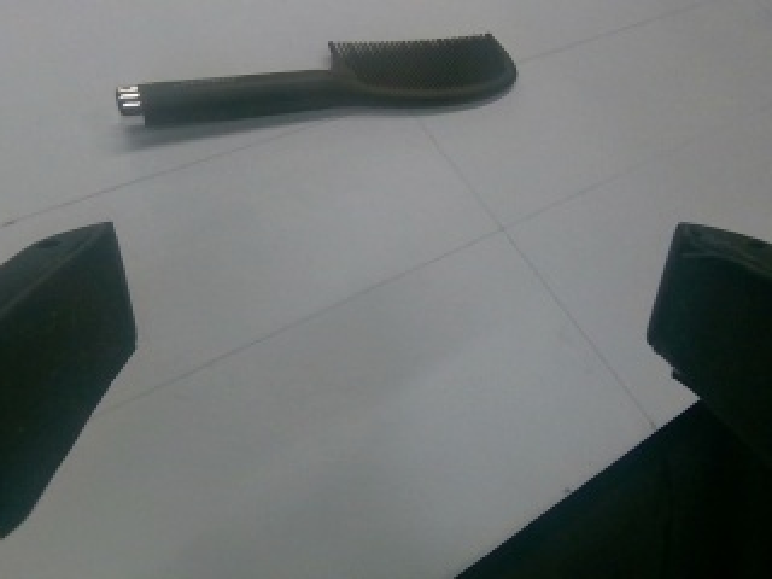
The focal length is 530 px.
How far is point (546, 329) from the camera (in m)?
0.228
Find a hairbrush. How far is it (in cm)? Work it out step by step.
Pixel: (329, 80)
Opposite edges: (116, 92), (513, 64)
Apparent size = sqrt((513 - 116)^2 + (92 - 64)^2) = 398 px
Actual size: about 21.4 cm
Depth = focal length * actual size / apparent size = 530 * 21.4 / 398 = 28.5 cm
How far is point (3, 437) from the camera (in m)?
0.061
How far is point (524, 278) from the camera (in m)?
0.239
